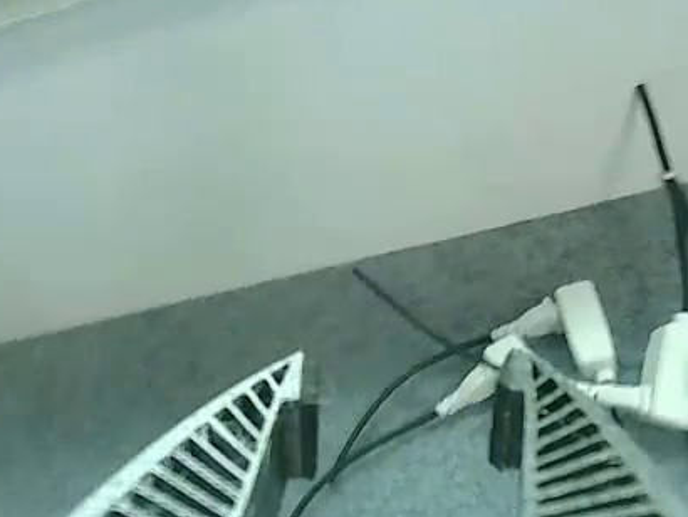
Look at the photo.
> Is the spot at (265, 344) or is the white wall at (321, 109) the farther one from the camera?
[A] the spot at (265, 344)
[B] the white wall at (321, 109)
[A] the spot at (265, 344)
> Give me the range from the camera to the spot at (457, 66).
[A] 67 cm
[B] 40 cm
[B] 40 cm
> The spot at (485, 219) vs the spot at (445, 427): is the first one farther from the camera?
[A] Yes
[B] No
[A] Yes
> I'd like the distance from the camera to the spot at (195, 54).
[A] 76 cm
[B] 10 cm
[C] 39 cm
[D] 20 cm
[C] 39 cm
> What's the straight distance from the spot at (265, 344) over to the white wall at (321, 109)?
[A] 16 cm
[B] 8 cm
[A] 16 cm
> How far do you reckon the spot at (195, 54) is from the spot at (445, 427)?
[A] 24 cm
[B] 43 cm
[A] 24 cm
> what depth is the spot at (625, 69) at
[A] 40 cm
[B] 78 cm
[A] 40 cm
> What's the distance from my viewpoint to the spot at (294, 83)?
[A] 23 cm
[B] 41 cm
[B] 41 cm
